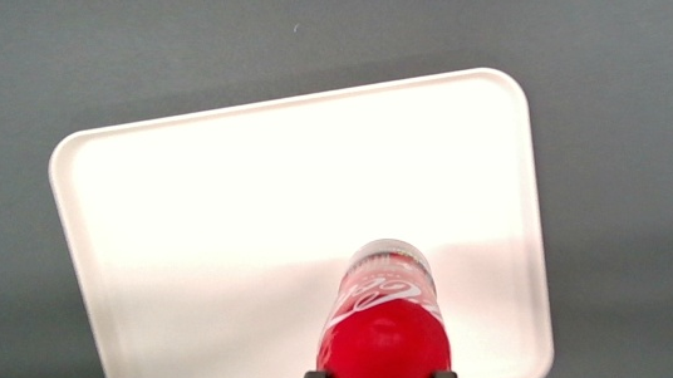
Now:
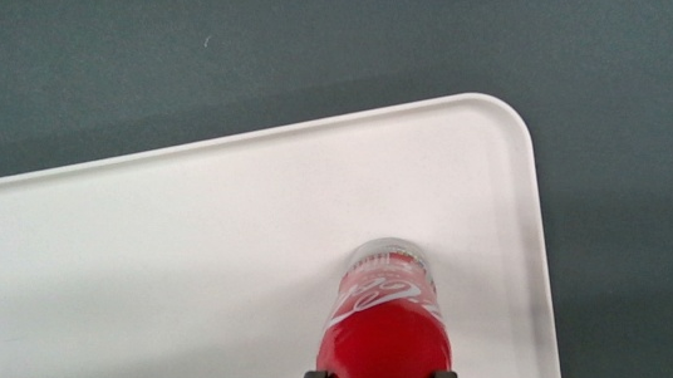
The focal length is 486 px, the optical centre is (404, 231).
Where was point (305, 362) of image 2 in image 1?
[349, 260]
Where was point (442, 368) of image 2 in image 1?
on the gripper
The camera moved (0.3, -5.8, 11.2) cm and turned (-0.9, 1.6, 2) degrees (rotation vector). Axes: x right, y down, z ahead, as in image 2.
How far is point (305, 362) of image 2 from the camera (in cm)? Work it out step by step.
Match in image 1: (349, 260)
Lens distortion: small
Without the rotation = (349, 260) rotated by (0.9, -1.6, -2) degrees = (336, 255)
Shift in y = 255 - 362 = -107 px
Pixels from centre = 255 - 231 = 24 px
Depth = (focal length · move down - pixels from centre · move ahead) / shift = (486 · (-5.8) - 24 · 11.2) / (-107) = (-2818.8 - 268.8) / (-107) = -3087.6 / (-107) = 28.9 cm
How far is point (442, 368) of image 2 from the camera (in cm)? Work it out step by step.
Match in image 1: it moves with the camera, so can't triangulate
Estimated depth ≈ 14.6 cm
